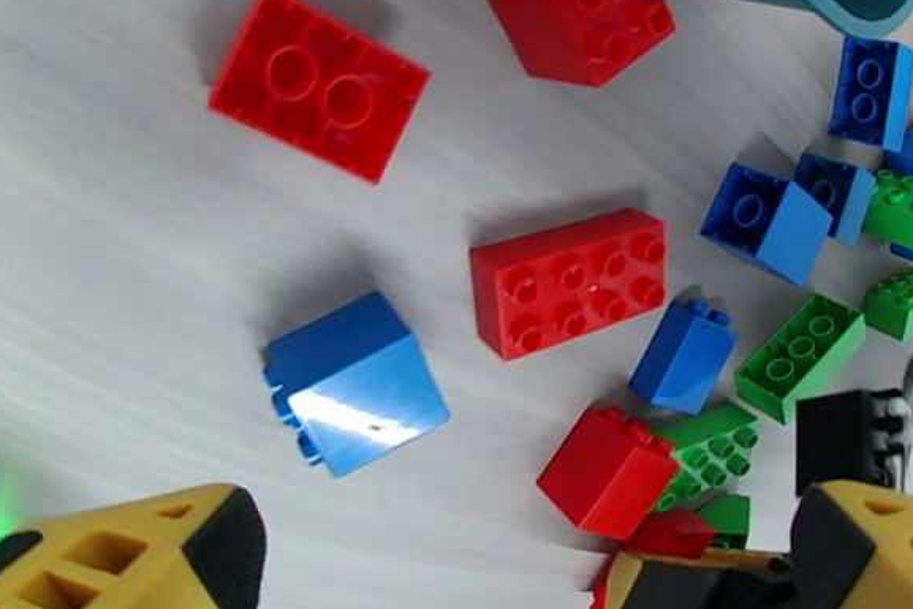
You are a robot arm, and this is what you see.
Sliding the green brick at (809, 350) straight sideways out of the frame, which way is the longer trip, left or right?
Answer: Left
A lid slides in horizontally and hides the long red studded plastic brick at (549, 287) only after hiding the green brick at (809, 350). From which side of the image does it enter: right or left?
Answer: Right
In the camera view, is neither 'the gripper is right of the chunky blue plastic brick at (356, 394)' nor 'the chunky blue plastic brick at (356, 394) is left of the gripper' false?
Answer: Yes
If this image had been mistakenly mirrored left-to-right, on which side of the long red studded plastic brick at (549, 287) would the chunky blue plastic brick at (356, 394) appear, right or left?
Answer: Right
